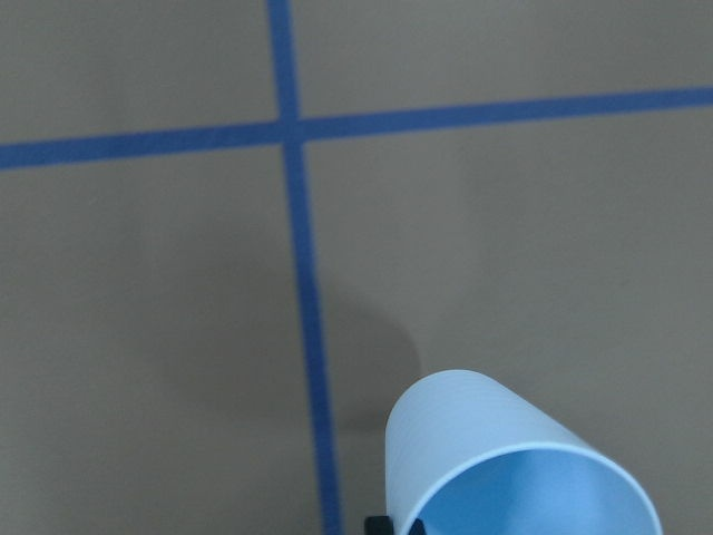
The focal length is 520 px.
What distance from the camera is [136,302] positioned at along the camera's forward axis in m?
0.229

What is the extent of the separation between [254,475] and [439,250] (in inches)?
5.52

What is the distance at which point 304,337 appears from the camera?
0.245 metres

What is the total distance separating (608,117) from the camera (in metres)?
0.266

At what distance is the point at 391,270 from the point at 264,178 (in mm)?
74

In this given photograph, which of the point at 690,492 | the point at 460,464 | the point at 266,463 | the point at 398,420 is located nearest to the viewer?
the point at 460,464

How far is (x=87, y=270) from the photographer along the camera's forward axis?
22.4cm

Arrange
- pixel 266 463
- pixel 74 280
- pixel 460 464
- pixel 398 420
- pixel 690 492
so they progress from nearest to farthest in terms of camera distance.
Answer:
pixel 460 464 → pixel 398 420 → pixel 74 280 → pixel 266 463 → pixel 690 492

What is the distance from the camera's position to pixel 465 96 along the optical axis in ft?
0.822

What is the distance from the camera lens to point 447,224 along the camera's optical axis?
254mm

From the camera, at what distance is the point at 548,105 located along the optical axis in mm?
259

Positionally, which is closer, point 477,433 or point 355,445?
point 477,433

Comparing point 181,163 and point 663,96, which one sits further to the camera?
point 663,96

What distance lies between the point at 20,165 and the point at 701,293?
0.345 m

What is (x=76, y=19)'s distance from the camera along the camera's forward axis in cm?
21.4

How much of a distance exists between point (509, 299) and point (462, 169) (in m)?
0.070

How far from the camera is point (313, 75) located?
0.235 metres

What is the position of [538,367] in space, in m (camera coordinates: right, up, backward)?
(0.096, -0.051, -0.272)

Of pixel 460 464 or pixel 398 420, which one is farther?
pixel 398 420

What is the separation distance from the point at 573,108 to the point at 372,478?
0.212 m

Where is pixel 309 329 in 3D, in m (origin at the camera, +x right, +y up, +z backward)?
(-0.022, -0.028, -0.245)

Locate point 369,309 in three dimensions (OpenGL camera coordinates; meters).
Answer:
(0.006, -0.019, -0.250)

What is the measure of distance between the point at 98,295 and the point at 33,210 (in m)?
0.044
